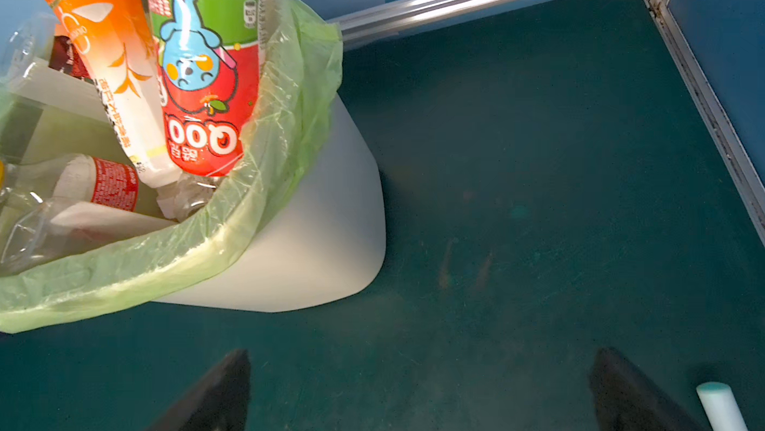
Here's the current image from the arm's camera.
1. Can you tell how far the orange bottles at 118,70 is from the camera? [m] A rough figure will do. Just the number.
0.27
2. In the image from the wrist camera, what shift lines the gripper up on the orange bottles at 118,70? [m] A rough figure will do.
left by 0.22, then up by 0.02
